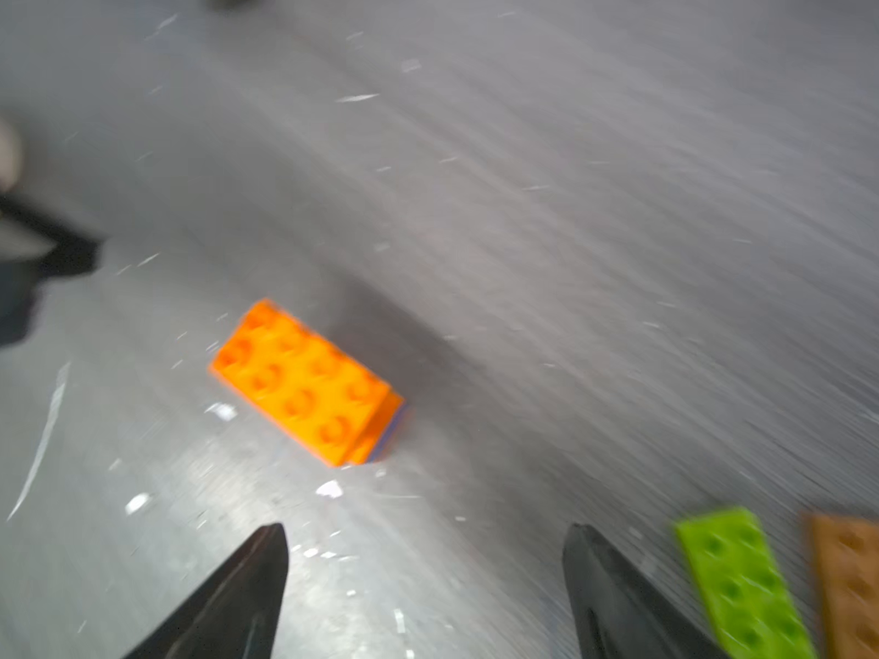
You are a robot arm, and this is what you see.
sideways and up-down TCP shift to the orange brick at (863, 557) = 17 centimeters to the right, then 6 centimeters down
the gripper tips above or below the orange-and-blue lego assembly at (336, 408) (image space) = below
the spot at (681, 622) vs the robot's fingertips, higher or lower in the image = lower
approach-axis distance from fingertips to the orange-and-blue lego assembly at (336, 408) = 4 centimeters
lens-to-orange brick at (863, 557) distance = 15 centimeters
